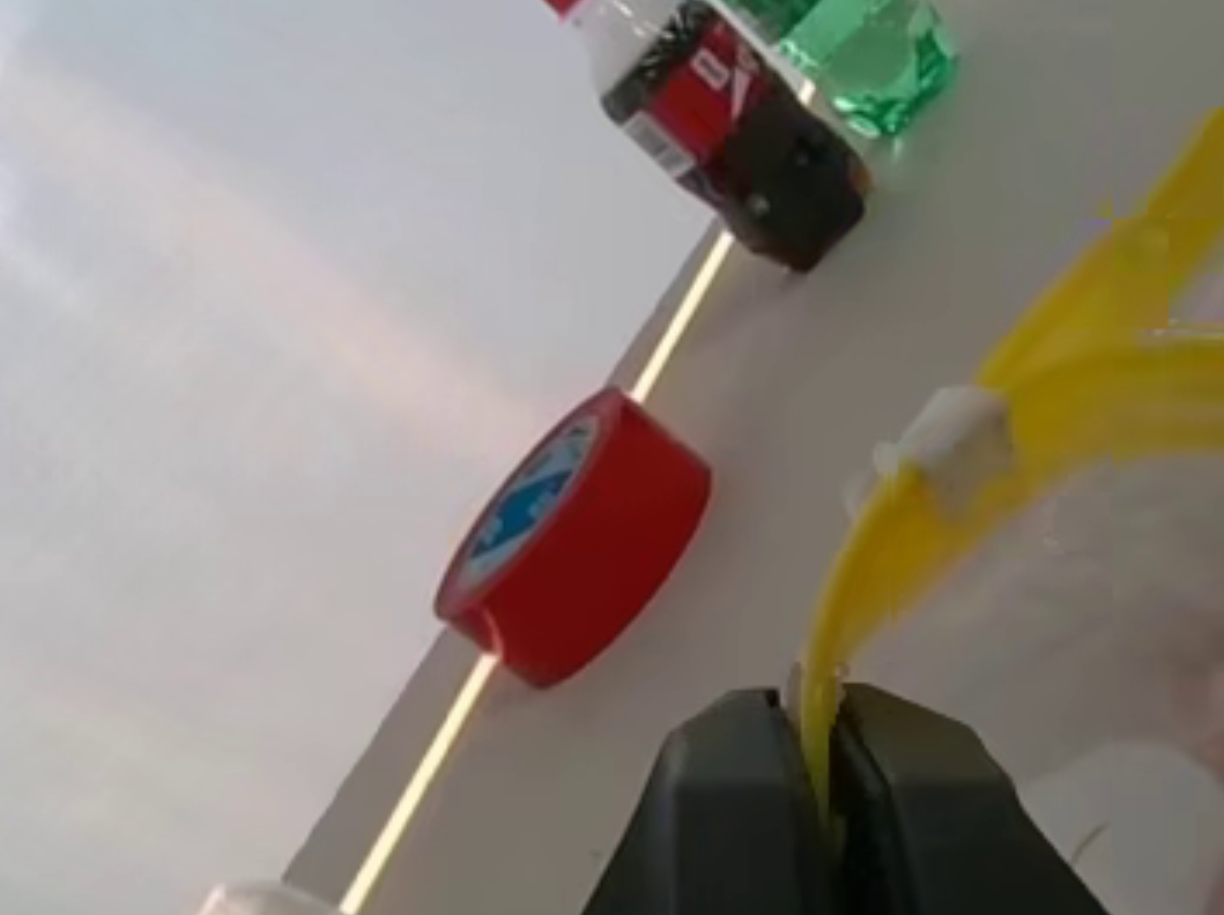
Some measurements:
How much jaw opening does the red tape roll @ (573, 545) require? -> 10.2 cm
